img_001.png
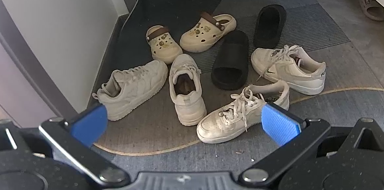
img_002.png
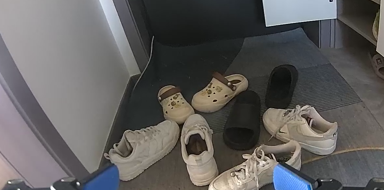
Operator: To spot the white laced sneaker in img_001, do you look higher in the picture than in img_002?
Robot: Yes.
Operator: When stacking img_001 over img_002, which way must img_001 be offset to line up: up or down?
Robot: Down.
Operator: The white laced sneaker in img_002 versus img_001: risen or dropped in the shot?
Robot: Dropped.
